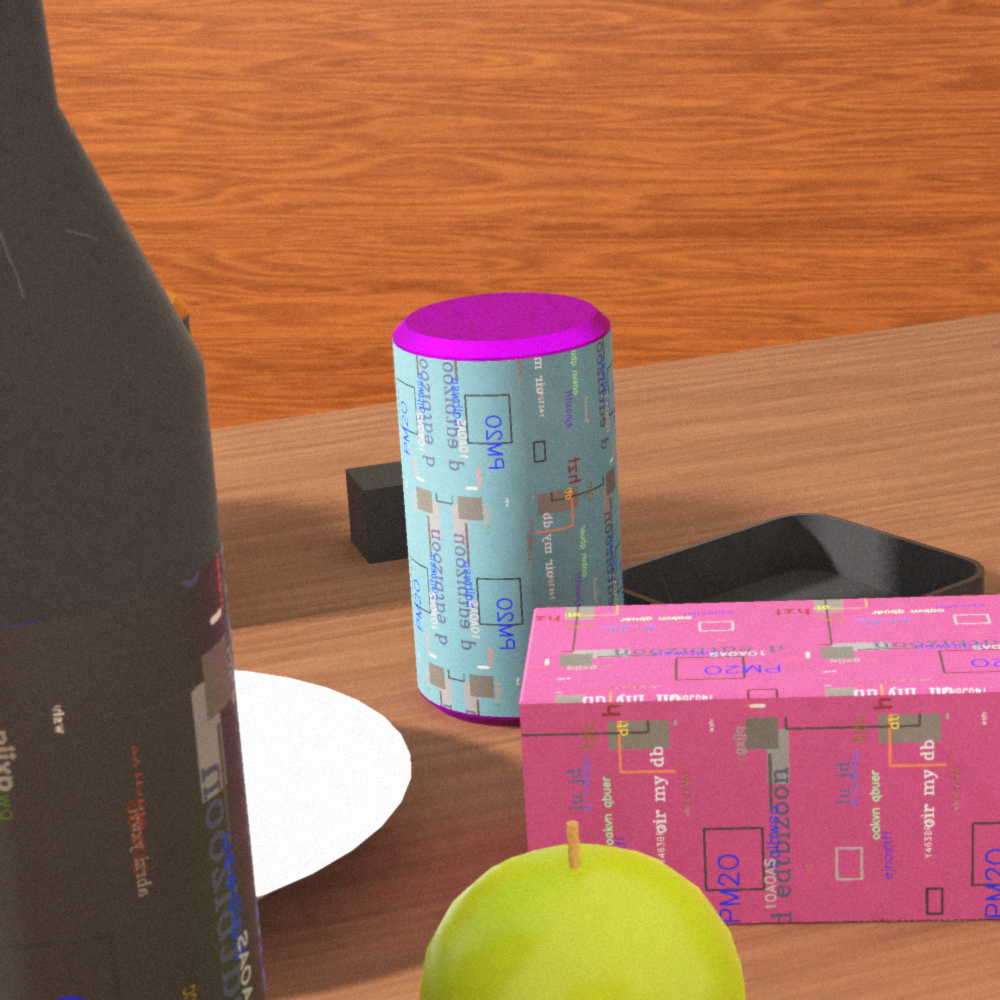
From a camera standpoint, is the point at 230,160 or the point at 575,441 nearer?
the point at 575,441

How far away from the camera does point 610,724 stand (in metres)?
0.635

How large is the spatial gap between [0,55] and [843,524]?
47.4cm

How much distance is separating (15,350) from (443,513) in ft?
1.042

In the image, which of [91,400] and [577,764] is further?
[577,764]

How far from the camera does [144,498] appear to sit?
0.467 meters

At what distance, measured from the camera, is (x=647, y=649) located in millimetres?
663

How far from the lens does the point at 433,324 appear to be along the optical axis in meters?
0.763

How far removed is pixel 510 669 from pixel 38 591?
32.3 centimetres

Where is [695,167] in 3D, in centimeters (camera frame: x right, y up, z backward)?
(25.7, 43.8, -335.5)

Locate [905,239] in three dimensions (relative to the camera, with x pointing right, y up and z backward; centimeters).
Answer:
(52.8, 33.9, -331.8)

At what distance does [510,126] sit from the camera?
3.399 metres

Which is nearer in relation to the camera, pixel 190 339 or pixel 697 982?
pixel 190 339

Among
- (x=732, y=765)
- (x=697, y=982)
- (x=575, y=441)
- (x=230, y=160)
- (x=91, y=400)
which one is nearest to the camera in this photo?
(x=91, y=400)

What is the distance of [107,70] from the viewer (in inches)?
138.32

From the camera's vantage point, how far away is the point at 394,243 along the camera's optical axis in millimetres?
3492

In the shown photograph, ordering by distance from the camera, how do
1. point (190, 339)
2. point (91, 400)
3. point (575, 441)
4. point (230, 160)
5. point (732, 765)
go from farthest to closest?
1. point (230, 160)
2. point (575, 441)
3. point (732, 765)
4. point (190, 339)
5. point (91, 400)

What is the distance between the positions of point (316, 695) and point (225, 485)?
285 millimetres

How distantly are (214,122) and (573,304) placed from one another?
279.3 cm

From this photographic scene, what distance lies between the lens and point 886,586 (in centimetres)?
86.1

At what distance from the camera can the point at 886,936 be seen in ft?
2.103

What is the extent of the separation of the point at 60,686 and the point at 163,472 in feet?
0.143

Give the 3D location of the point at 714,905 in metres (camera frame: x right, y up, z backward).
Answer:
(0.055, -0.103, -0.649)
